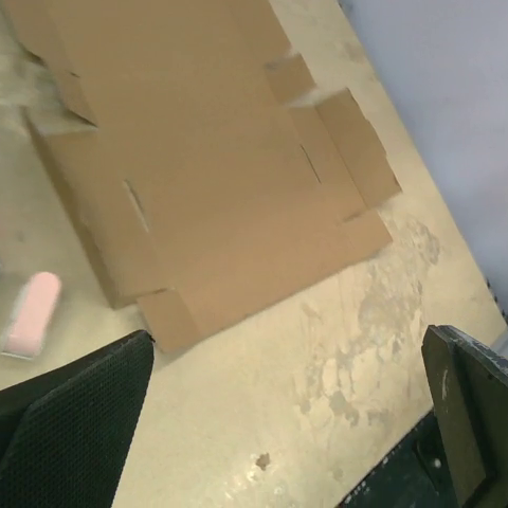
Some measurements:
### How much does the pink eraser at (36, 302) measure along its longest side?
It's about 6.7 cm long.

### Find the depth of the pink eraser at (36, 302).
Estimated at 34.7 cm.

